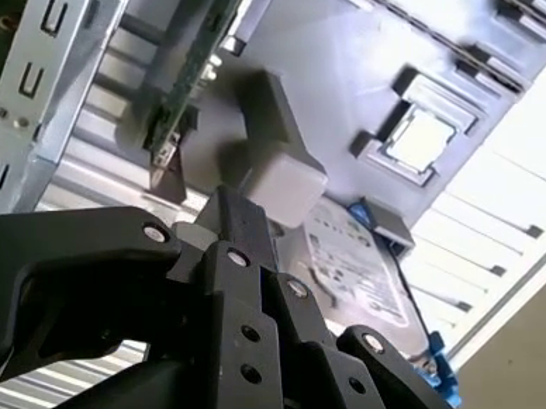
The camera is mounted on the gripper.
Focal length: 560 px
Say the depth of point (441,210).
Its depth is about 0.417m.
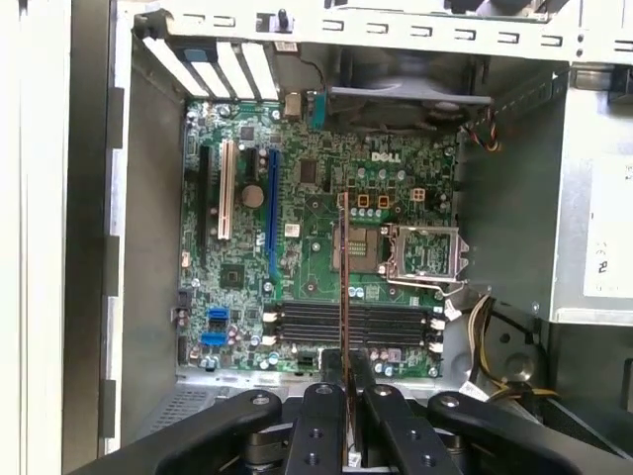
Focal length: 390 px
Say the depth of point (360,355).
Its depth is about 0.156m.
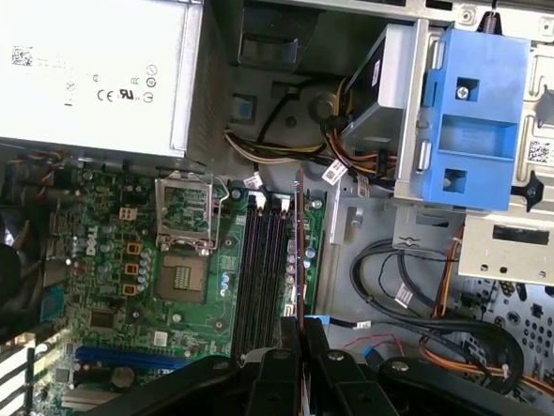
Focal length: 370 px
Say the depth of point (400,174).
Its depth is about 0.181m.
